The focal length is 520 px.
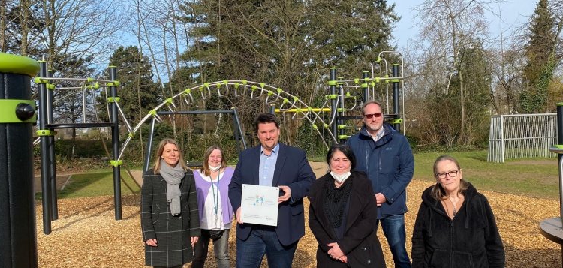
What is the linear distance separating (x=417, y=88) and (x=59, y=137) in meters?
19.5

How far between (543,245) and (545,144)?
16169 mm

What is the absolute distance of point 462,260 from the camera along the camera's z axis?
8.92ft

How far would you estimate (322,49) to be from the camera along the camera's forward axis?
22719 millimetres

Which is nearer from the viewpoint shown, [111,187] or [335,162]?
[335,162]

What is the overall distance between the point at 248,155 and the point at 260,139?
14cm

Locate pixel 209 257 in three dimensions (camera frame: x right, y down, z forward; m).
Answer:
(-0.83, 1.43, 6.07)

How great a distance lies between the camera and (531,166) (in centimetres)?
1673

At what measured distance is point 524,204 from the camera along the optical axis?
9.28 metres

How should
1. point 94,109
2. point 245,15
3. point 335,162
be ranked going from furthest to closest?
point 245,15, point 94,109, point 335,162

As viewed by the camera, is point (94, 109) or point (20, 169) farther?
point (94, 109)

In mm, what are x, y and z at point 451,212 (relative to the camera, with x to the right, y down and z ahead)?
(922, 423, 2801)

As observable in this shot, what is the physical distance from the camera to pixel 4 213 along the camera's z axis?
1.75 metres

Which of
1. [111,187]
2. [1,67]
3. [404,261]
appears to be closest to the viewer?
[1,67]

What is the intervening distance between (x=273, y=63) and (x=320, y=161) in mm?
5185

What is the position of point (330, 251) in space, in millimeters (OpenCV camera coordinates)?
(284, 680, 3007)

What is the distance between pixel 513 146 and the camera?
64.9 ft

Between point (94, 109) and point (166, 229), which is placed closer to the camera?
point (166, 229)

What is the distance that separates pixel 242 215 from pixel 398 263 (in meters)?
1.24

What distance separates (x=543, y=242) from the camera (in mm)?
6274

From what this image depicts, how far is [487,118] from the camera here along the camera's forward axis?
88.1 ft

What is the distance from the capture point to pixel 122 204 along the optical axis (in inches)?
427

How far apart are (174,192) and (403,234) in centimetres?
171
